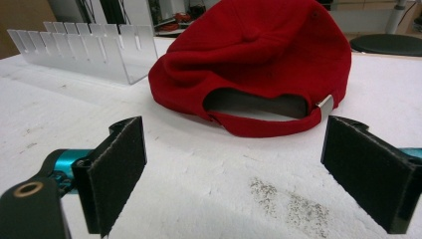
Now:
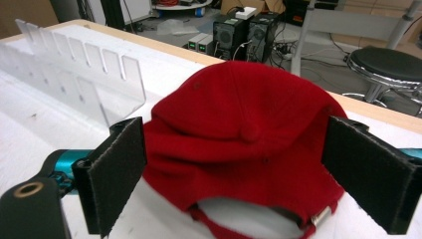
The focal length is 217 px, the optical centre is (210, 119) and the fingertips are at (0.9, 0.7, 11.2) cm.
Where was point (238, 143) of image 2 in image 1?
[242, 44]
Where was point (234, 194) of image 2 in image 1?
[244, 88]
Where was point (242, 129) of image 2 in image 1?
[244, 33]
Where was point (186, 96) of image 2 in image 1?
[195, 26]
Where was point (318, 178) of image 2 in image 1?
[318, 71]
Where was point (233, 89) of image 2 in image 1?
[233, 12]
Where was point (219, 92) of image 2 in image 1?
[222, 16]
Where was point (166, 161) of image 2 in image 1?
[182, 70]
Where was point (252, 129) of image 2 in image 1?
[252, 30]
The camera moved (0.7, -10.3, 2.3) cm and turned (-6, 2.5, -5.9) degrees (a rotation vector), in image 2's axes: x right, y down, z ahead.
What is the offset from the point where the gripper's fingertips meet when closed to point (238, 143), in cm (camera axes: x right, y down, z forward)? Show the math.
In image 1: (242, 44)
Lens distortion: small
Without the rotation = (242, 44) rotated by (6, -2.5, 5.9) degrees = (243, 22)
Shift in y = 22 - 143 = -121 px
Pixels from centre = 22 - 119 = -97 px
Depth = (focal length × move down - pixels from centre × move ahead) / shift = (217 × (-10.3) - (-97) × 2.3) / (-121) = (-2235.1 - (-223.1)) / (-121) = -2012 / (-121) = 16.6 cm
Right of the camera = (x - centre x) × depth / focal length = (238 - 210) × 16.6 / 217 = 2.1 cm
Down from the camera = (y - centre y) × depth / focal length = (143 - 119) × 16.6 / 217 = 1.8 cm
From the fingertips = (right, down, depth) - fingertips = (2.1, 1.8, 16.6) - (0.9, 0.7, 11.2) = (1.2, 1.1, 5.4) cm
Would the fingertips close on that exact spot? no
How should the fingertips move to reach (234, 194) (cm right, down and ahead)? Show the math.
In image 1: (244, 88)
Lens distortion: small
Without the rotation = (244, 88) rotated by (6, -2.5, 5.9) degrees = (239, 68)
Shift in y = 68 - 194 = -126 px
Pixels from centre = 68 - 119 = -51 px
Depth = (focal length × move down - pixels from centre × move ahead) / shift = (217 × (-10.3) - (-51) × 2.3) / (-126) = (-2235.1 - (-117.3)) / (-126) = -2117.8 / (-126) = 16.8 cm
Right of the camera = (x - centre x) × depth / focal length = (234 - 210) × 16.8 / 217 = 1.9 cm
Down from the camera = (y - centre y) × depth / focal length = (194 - 119) × 16.8 / 217 = 5.8 cm
From the fingertips = (right, down, depth) - fingertips = (1.9, 5.8, 16.8) - (0.9, 0.7, 11.2) = (1.0, 5.1, 5.6) cm
Would the fingertips close on that exact spot? no
